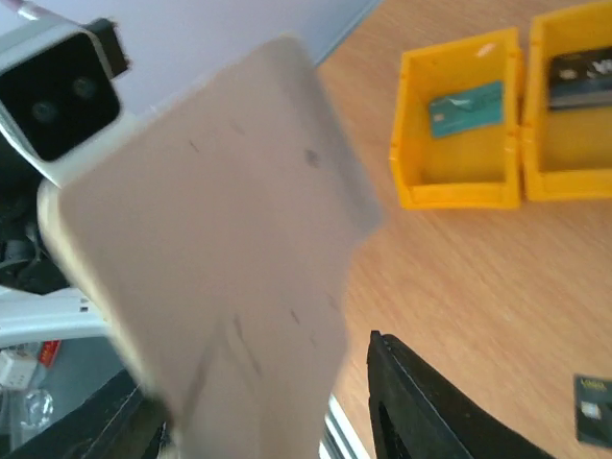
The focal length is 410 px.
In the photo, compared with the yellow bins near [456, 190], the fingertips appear lower.
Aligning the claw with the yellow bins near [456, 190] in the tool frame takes 0.184 m to the right and 0.095 m down.
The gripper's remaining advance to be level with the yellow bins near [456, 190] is 0.322 m.
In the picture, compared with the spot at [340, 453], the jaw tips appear higher.
